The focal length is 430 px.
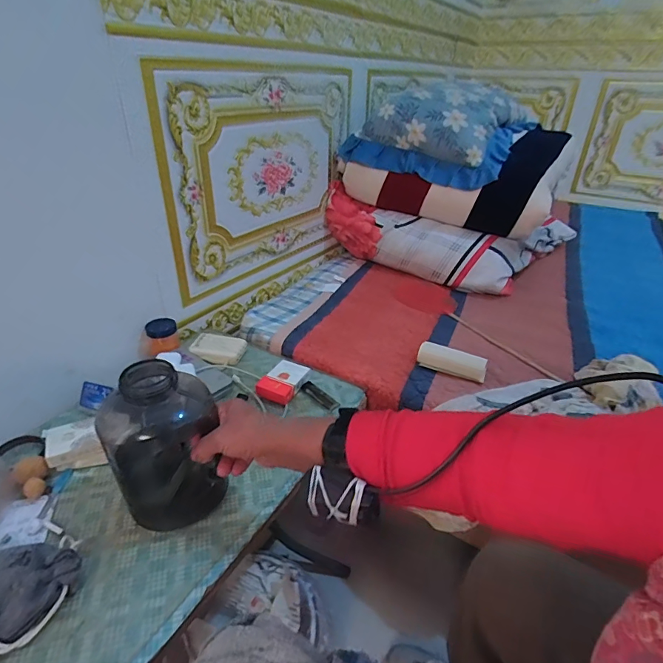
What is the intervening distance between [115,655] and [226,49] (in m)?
0.932

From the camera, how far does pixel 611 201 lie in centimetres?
184.7

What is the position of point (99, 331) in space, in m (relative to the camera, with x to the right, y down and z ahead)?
(-0.421, -0.001, 0.775)

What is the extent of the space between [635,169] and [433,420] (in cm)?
196.2

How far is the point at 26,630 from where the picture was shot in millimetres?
418

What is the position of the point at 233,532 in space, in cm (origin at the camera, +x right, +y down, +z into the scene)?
(-11.9, 24.4, 51.9)

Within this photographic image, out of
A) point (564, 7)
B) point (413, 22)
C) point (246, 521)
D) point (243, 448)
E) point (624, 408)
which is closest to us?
point (243, 448)

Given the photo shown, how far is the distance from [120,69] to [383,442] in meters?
0.669

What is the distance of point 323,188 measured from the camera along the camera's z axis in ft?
3.954

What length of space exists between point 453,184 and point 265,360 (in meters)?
0.647

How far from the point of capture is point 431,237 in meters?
1.141

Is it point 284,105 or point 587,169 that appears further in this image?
point 587,169

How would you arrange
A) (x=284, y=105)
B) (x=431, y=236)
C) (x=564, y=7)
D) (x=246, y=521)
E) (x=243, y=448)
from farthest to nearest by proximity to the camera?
1. (x=564, y=7)
2. (x=431, y=236)
3. (x=284, y=105)
4. (x=246, y=521)
5. (x=243, y=448)

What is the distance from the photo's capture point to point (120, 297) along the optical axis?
0.792 meters

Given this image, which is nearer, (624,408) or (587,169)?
(624,408)

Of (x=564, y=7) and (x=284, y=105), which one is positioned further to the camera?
(x=564, y=7)

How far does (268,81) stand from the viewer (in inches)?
36.37

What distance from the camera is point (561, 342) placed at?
0.943 metres

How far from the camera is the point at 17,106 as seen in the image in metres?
0.611

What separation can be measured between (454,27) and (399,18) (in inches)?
20.93

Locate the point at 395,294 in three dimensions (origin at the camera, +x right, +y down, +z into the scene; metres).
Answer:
(0.162, -0.095, 1.082)

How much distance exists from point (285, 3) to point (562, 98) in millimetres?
1458

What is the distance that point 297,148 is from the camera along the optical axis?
106.8 centimetres
